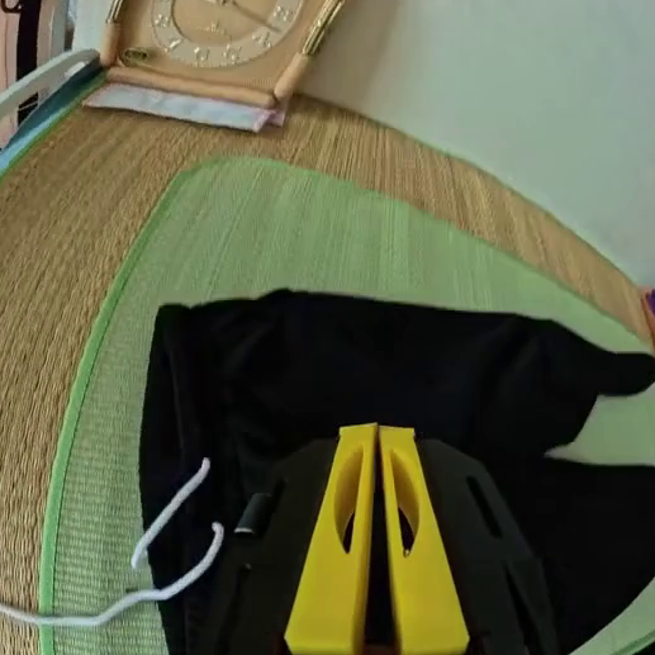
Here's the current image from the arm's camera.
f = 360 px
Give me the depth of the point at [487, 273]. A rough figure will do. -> approx. 23 in
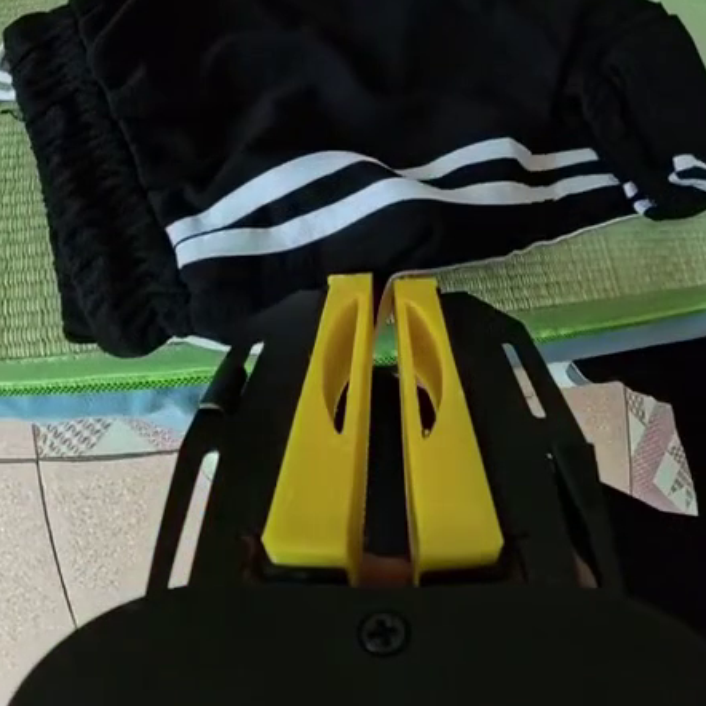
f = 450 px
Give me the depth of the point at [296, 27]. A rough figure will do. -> approx. 9 in
